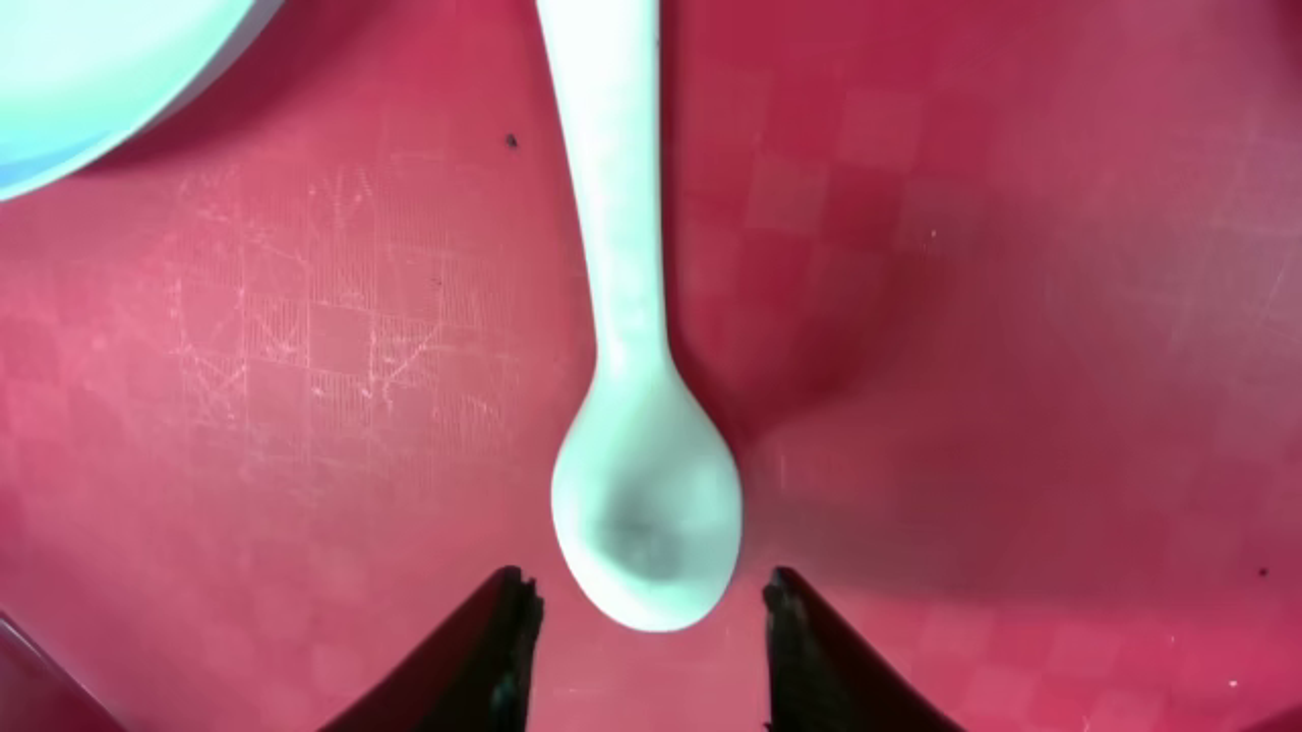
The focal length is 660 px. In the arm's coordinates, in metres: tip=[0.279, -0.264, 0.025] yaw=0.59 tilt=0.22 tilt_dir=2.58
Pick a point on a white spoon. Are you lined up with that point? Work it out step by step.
White spoon: pixel (643, 478)
Going straight down, the gripper lands at: (658, 528)
Error right in the picture ≈ -0.002 m
Error up in the picture ≈ 0.009 m
Picture right, in the arm's axes = (cos(yaw), sin(yaw)) = (cos(0.59), sin(0.59)) = (0.831, 0.556)
Picture up, in the arm's axes = (-sin(yaw), cos(yaw)) = (-0.556, 0.831)
Move = error right * picture right + error up * picture up = -0.002 * (0.831, 0.556) + 0.009 * (-0.556, 0.831) = (-0.007, 0.006) m
New position = tip + move = (0.279, -0.264) + (-0.007, 0.006) = (0.272, -0.258) m
Distance to move = sqrt((-0.007)^2 + 0.006^2) = 0.009 m
Lined up (within 0.02 m)? 0.009 < 0.02, so yes
